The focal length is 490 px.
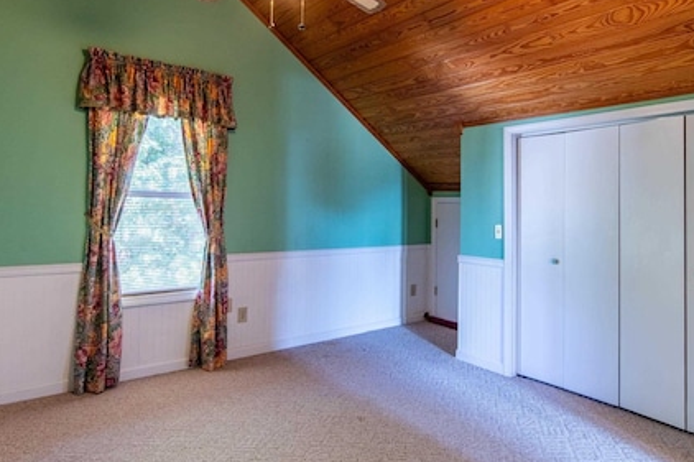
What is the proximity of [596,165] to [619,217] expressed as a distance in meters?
0.38

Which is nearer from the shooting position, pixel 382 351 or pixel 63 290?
pixel 63 290

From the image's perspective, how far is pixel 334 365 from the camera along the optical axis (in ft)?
13.2

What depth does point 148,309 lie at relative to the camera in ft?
12.4

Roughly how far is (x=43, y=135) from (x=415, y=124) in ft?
9.23

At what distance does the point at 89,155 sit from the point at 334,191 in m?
2.07

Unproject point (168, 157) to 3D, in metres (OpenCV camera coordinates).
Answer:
(-1.34, -0.57, 3.77)

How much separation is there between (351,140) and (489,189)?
60.7 inches

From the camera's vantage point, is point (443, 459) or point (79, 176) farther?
point (79, 176)

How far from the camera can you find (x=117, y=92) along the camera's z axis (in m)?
3.43

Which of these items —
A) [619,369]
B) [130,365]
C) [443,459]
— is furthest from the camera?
[130,365]

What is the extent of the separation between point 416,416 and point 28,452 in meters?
2.06

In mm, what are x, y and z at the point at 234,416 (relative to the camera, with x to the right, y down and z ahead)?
(-665, 1109, 3099)

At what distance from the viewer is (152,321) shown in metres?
3.80

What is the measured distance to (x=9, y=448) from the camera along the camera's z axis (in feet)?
9.00

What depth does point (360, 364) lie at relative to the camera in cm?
405

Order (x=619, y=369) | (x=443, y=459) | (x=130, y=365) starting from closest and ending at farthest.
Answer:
(x=443, y=459)
(x=619, y=369)
(x=130, y=365)

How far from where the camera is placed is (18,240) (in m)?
3.29

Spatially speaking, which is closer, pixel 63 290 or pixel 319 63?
pixel 63 290

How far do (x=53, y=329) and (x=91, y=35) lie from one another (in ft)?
6.54

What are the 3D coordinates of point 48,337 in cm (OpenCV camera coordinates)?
(-194, 68, 342)

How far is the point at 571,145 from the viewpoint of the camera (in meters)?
3.29

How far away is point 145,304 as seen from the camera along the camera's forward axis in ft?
12.3
